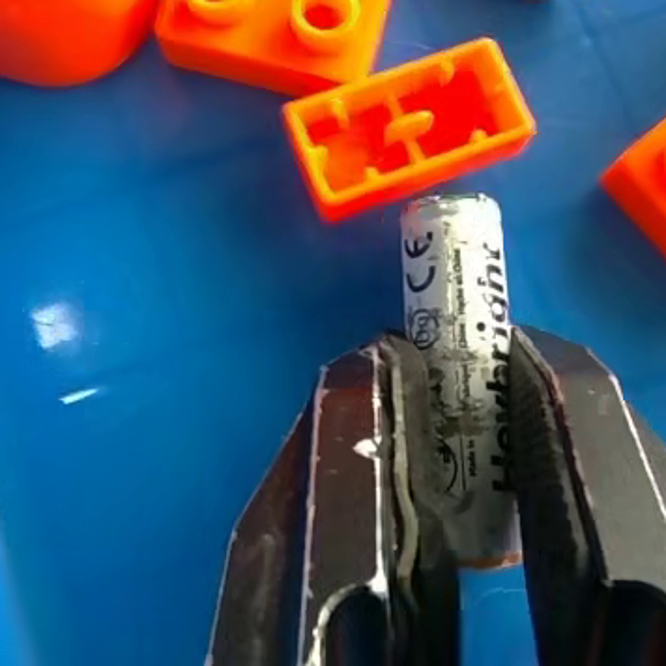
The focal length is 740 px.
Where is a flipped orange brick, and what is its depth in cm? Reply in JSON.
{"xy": [412, 128], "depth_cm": 10.7}
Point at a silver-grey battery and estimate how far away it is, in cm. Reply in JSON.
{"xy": [457, 300], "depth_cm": 9.5}
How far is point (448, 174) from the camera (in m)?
0.112
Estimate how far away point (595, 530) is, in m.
0.062
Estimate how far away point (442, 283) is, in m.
0.096
